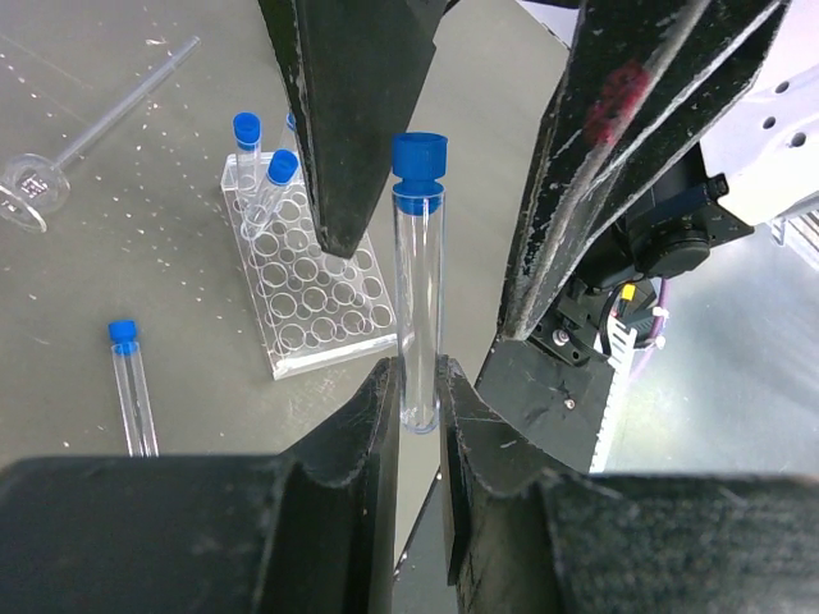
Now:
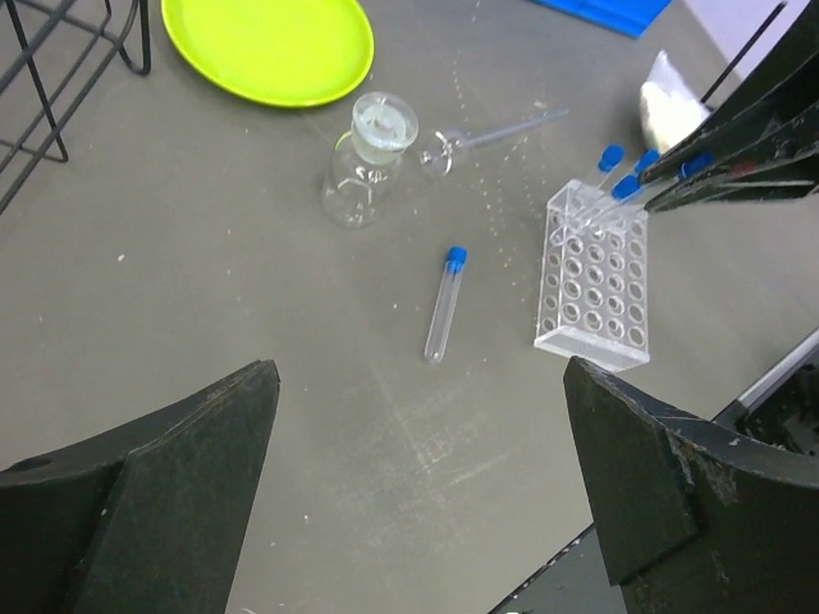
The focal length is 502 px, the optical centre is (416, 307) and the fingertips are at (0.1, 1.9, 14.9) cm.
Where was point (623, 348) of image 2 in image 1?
[374, 342]
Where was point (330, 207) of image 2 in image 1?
out of view
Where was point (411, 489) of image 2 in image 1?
out of view
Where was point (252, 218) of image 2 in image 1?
out of view
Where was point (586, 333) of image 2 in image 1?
[321, 349]
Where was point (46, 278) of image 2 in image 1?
out of view
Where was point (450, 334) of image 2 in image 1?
[157, 434]
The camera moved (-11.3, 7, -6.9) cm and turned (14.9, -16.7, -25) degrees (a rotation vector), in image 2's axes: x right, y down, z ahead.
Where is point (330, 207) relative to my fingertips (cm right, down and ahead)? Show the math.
Same point in image 1: out of view, so can't triangulate
Depth ≈ 34.0 cm
Right of the camera = (x - centre x) × depth / focal length = (330 - 416) × 34.0 / 502 = -5.8 cm
Down from the camera = (y - centre y) × depth / focal length = (207 - 307) × 34.0 / 502 = -6.8 cm
Offset = (right, down, depth) - fingertips = (-5.8, -6.8, 34.0) - (0.1, 1.9, 14.9) = (-5.9, -8.7, 19.1) cm
Would closing now pinch that exact spot? no
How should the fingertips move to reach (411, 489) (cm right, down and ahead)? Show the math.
Same point in image 1: out of view, so can't triangulate
Depth ≈ 30.2 cm
Right of the camera = (x - centre x) × depth / focal length = (411 - 416) × 30.2 / 502 = -0.3 cm
Down from the camera = (y - centre y) × depth / focal length = (489 - 307) × 30.2 / 502 = 10.9 cm
Offset = (right, down, depth) - fingertips = (-0.3, 10.9, 30.2) - (0.1, 1.9, 14.9) = (-0.4, 9.0, 15.3) cm
Would closing now pinch that exact spot? no
